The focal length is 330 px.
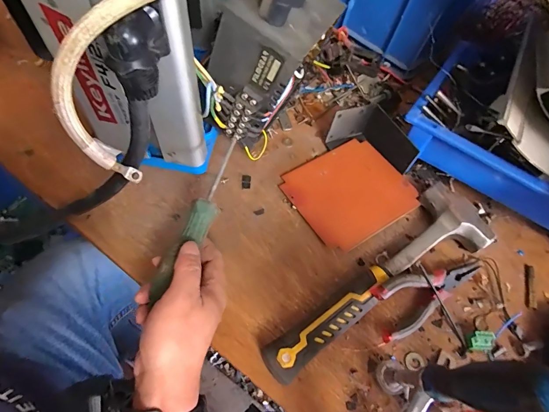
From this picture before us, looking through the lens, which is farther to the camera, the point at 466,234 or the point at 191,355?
the point at 466,234

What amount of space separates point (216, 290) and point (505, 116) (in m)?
0.32

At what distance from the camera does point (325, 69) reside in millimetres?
534

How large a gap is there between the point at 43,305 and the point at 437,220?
0.54 meters

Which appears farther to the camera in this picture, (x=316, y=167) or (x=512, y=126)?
(x=316, y=167)

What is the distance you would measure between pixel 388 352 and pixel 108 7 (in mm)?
373

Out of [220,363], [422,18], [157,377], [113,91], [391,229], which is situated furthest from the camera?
[220,363]

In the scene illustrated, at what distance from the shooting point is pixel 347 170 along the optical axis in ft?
1.44

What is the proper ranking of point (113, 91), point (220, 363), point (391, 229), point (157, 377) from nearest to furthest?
point (157, 377) → point (113, 91) → point (391, 229) → point (220, 363)

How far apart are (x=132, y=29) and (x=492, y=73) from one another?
405 mm

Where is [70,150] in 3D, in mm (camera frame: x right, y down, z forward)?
(-262, -71, 430)

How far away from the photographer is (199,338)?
9.74 inches

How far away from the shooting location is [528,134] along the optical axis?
342 mm

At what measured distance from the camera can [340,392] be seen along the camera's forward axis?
319 mm

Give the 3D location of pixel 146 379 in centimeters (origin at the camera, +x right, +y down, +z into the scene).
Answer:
(-9.0, 12.3, 23.7)

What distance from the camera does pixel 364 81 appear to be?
53.8cm

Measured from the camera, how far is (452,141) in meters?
0.39

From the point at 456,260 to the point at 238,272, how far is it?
0.26m

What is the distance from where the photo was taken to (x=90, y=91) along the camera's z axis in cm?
31.4

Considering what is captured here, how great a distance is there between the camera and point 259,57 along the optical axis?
31.8 centimetres

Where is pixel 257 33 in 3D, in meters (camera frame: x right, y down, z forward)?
(-0.016, -0.156, 0.301)

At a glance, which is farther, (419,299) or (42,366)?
(42,366)

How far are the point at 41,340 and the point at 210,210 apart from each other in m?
0.33
